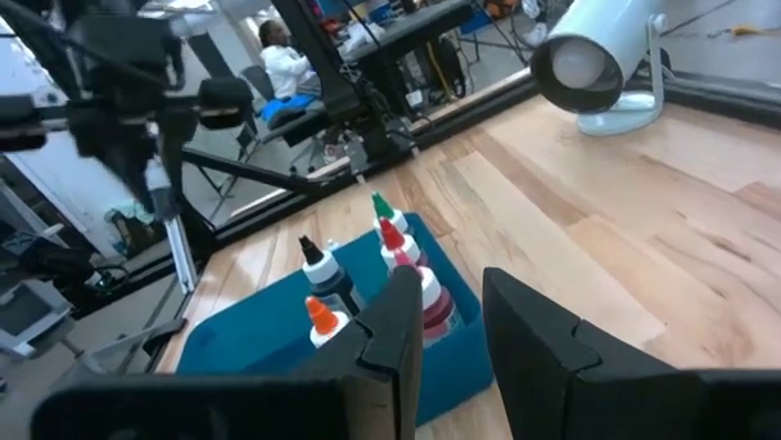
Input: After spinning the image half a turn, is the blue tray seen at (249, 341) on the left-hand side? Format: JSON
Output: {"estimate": "no"}
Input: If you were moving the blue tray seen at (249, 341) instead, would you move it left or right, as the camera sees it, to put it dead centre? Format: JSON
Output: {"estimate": "right"}
